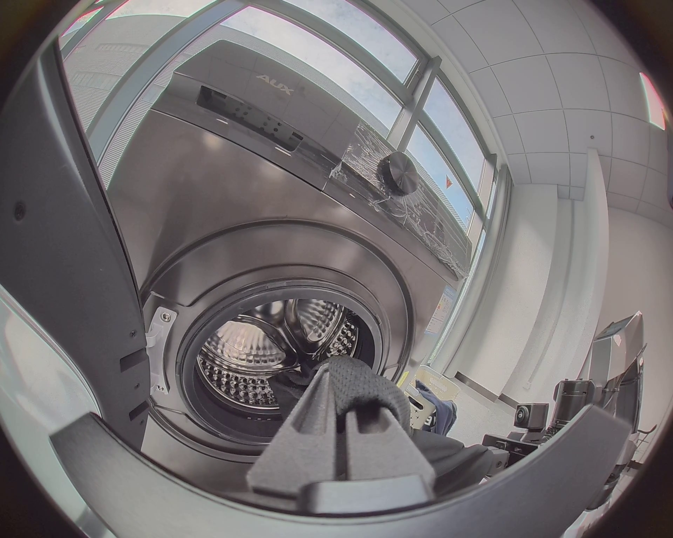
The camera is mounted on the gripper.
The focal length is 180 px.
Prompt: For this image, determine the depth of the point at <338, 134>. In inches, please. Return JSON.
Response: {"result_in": 6.9}

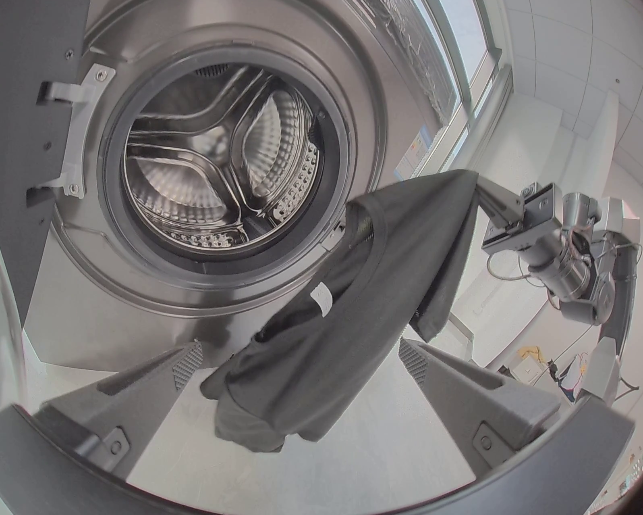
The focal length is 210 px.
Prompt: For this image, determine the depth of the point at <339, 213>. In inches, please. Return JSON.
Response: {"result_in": 13.9}

